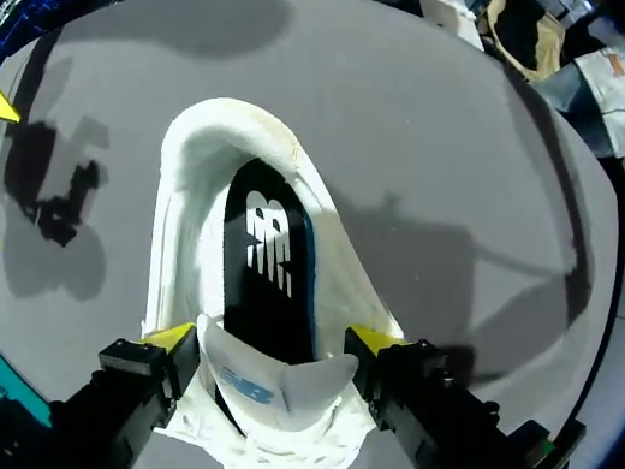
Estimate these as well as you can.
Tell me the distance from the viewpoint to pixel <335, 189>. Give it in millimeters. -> About 191mm
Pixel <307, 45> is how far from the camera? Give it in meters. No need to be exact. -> About 0.19m
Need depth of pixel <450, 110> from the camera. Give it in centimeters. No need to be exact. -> About 21cm
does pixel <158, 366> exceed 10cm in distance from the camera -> No
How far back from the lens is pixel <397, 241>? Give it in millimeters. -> About 194mm
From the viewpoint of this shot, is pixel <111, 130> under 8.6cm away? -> No
